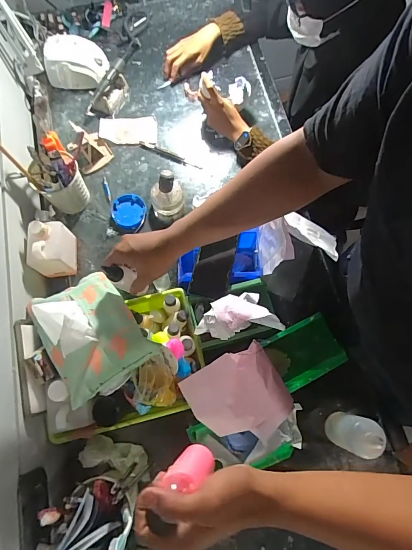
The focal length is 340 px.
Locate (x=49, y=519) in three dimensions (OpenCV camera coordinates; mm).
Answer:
(-213, 332, 462)

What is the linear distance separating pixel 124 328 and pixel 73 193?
1.070 ft

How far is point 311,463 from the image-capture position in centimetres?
62.7

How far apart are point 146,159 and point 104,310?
0.421m

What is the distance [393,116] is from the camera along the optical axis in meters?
0.288

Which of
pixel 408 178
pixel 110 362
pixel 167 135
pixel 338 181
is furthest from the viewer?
pixel 167 135

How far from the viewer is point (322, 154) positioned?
1.351 feet

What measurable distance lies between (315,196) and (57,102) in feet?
2.453

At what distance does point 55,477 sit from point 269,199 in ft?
1.957

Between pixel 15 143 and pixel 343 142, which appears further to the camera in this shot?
pixel 15 143

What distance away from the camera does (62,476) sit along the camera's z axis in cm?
60.9

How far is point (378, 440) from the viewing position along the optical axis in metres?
0.512

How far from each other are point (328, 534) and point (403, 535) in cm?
6.4

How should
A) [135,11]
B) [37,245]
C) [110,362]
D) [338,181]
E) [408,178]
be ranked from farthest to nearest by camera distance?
[135,11] > [37,245] > [110,362] > [338,181] > [408,178]

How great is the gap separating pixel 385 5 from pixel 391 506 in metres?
0.814

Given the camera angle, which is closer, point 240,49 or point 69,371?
point 69,371

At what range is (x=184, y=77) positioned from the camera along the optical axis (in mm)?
893

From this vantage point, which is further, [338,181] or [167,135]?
[167,135]

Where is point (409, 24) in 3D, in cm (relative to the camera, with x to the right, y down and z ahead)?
(16.4, -20.1, 27.3)

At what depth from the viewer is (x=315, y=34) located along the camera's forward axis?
662 mm

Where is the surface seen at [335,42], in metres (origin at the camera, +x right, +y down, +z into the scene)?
(0.262, -0.470, 0.688)

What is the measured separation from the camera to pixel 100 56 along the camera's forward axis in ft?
2.789

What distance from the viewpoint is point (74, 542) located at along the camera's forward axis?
1.574 ft
